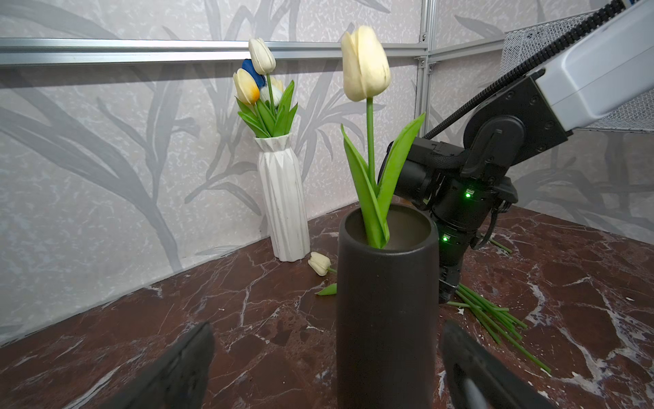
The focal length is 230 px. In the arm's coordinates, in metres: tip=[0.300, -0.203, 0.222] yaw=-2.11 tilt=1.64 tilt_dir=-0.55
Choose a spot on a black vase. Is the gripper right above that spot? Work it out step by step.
Black vase: at (386, 311)
Where the gripper would land: below the image
Gap right in the image: about 0.038 m
Gap up in the image: about 0.046 m
Image right, in the arm's axes = (cos(yaw), sin(yaw)) = (cos(-2.11), sin(-2.11)) = (-0.513, -0.858)
Image up, in the arm's axes = (-sin(yaw), cos(yaw)) = (0.858, -0.513)
Move = gap right * image right + gap up * image up = 0.038 * (-0.513, -0.858) + 0.046 * (0.858, -0.513) = (0.020, -0.056) m
Target = tip + move = (0.300, -0.203) + (0.020, -0.056) = (0.320, -0.259) m
Length of the move = sqrt(0.020^2 + (-0.056)^2) = 0.059 m
Lined up (within 0.02 m)? 0.059 >= 0.02, so no
